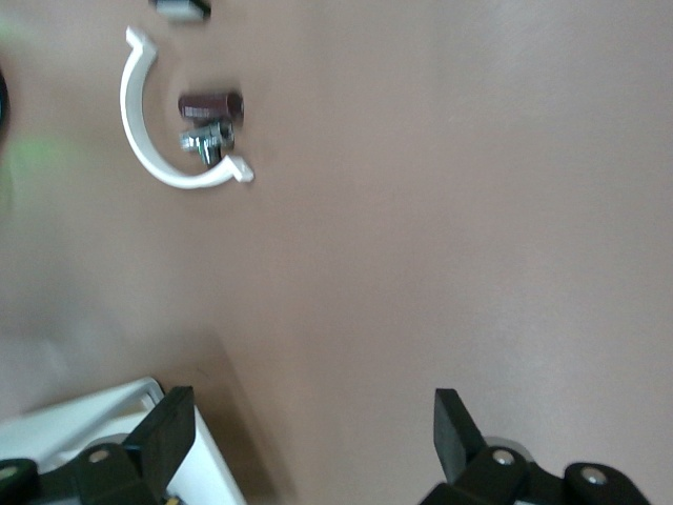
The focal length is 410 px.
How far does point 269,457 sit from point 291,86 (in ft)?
1.466

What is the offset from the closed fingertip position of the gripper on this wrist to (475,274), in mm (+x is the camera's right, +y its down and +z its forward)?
(139, -46, 221)

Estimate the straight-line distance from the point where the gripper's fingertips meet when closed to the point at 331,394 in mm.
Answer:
321

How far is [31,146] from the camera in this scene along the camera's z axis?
53.6 centimetres

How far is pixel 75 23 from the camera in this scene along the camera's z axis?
46.7 centimetres

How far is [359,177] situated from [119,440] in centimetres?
41.2

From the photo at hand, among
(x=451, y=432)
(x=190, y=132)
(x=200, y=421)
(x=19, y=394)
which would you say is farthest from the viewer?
(x=19, y=394)

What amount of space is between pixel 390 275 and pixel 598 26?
265 millimetres

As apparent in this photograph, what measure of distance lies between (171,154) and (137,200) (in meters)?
0.080

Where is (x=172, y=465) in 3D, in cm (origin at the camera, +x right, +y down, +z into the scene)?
(-5.5, 6.9, 13.4)

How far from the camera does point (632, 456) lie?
0.377m

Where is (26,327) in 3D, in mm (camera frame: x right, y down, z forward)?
(-487, 110, 628)

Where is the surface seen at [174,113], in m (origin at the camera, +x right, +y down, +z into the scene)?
(-0.185, -0.161, 0.452)

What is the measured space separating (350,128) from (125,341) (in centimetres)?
42.6

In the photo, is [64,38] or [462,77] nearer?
[462,77]

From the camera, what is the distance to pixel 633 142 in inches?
12.61

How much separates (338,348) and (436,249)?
6.18 inches

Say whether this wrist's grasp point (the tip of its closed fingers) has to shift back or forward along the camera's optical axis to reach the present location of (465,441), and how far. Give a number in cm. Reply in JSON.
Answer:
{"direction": "back", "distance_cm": 5.0}

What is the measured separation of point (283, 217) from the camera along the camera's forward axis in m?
0.437

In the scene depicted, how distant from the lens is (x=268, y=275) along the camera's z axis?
460 millimetres

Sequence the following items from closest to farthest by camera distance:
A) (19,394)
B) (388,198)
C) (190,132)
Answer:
(388,198) → (190,132) → (19,394)

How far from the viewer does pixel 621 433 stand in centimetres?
37.5

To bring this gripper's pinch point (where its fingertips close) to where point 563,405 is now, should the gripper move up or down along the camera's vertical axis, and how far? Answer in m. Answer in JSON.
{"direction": "down", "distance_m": 0.080}

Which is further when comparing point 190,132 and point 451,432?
point 190,132

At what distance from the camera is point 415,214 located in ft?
1.280

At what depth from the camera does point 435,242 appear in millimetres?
390

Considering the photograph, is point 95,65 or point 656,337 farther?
point 95,65
